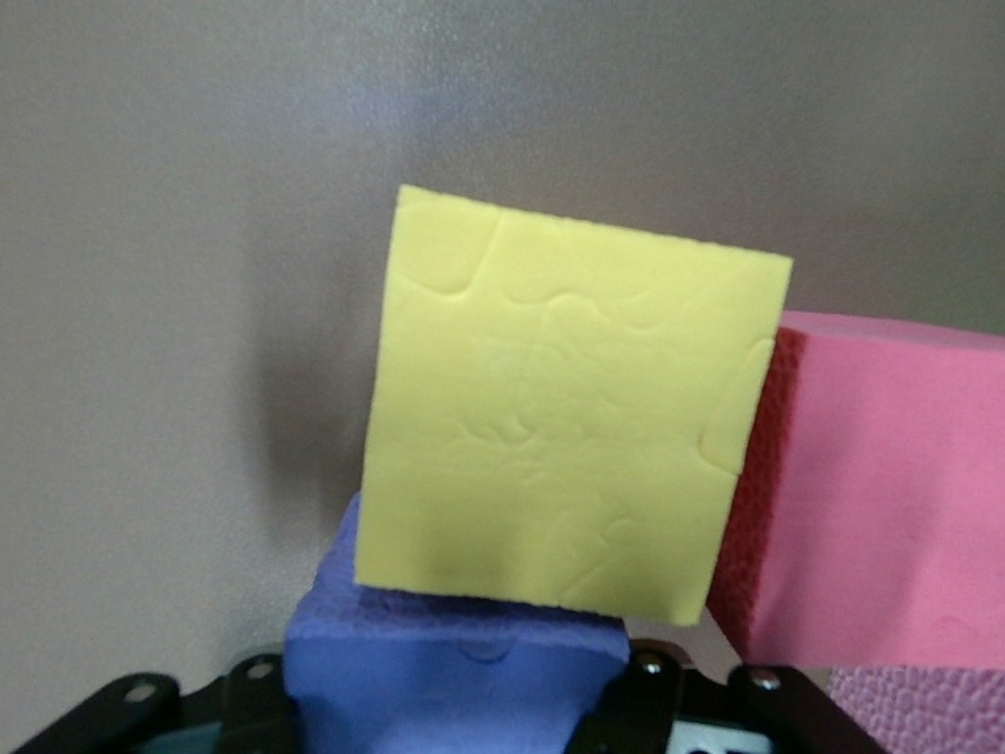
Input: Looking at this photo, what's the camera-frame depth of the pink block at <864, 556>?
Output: Looks like 10 cm.
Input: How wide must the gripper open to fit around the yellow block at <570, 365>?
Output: About 5 cm across.
